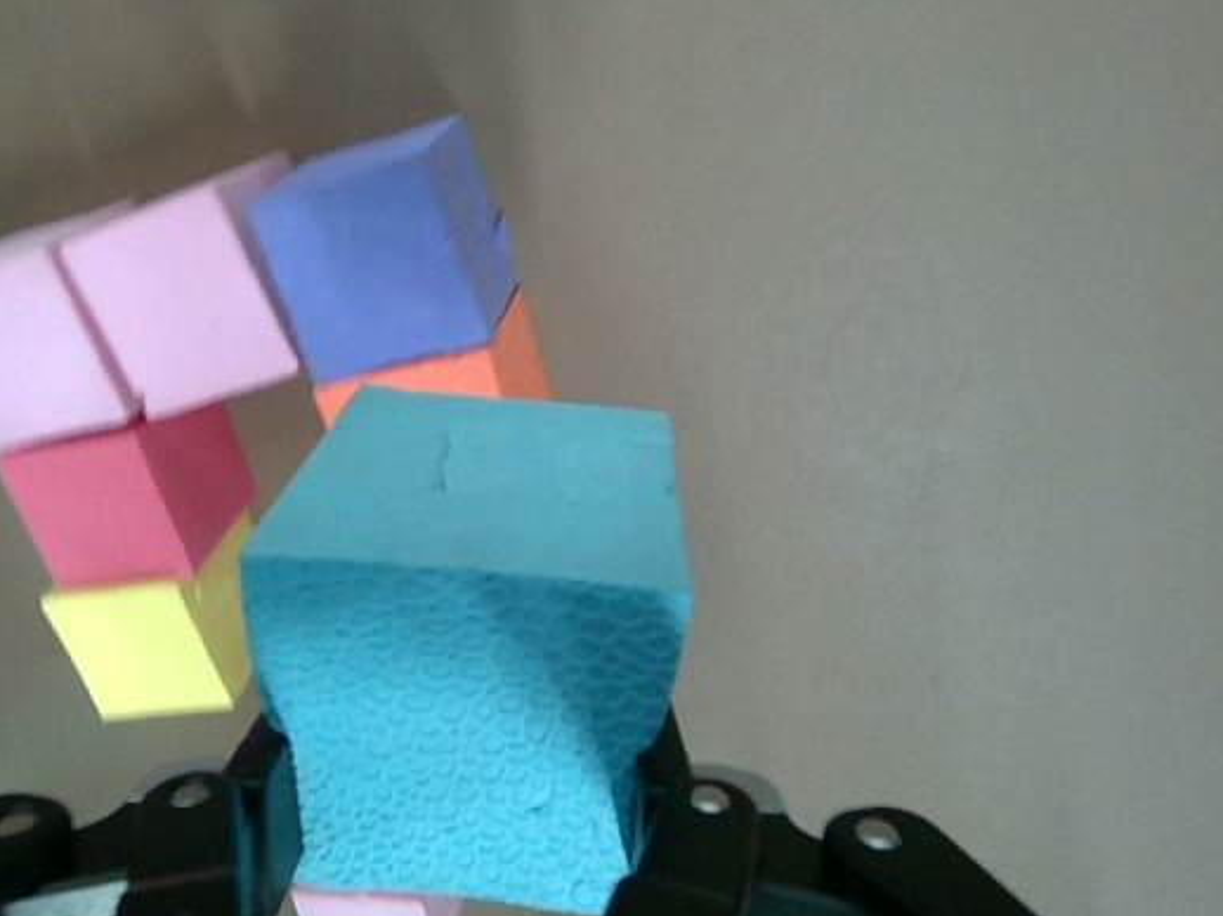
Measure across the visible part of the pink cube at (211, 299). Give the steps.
Physical size ≈ 6.4 cm
Edge pixels: (171, 197), (247, 388)
Size in pixels = √((247 − 171)² + (388 − 197)²) = 206 px
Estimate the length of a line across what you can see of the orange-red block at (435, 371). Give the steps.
Physical size ≈ 8.2 cm
Edge pixels: (317, 405), (537, 343)
Size in pixels = √((537 − 317)² + (405 − 343)²) = 229 px
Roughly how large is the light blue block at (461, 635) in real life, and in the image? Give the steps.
Physical size ≈ 8.0 cm
Edge pixels: (440, 893), (482, 399)
Size in pixels = √((482 − 440)² + (893 − 399)²) = 496 px
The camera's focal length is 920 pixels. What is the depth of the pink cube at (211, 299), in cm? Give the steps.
Distance from the camera = focal length × physical size / size in pixels = 920 × 6.4 / 206 = 28.6 cm
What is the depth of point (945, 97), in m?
0.288
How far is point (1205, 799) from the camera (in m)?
0.391
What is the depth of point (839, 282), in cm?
31.7
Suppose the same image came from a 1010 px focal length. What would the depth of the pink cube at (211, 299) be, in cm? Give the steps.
Distance from the camera = focal length × physical size / size in pixels = 1010 × 6.4 / 206 = 31.4 cm
